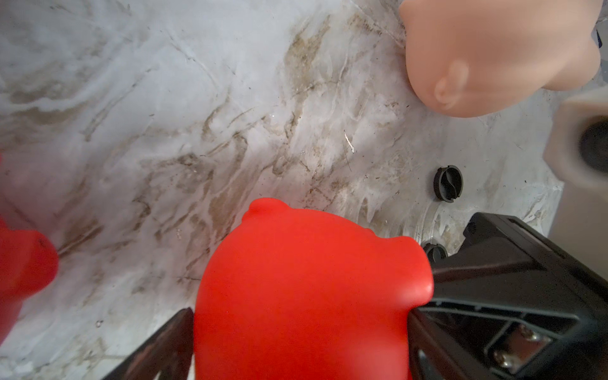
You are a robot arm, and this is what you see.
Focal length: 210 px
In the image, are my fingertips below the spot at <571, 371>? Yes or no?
No.
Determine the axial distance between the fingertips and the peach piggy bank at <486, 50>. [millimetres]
Around 92 millimetres.
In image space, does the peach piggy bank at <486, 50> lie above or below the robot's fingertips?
Above.
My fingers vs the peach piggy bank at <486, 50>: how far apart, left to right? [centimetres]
Right: 11 centimetres.
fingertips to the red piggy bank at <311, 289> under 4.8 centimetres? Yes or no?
Yes.
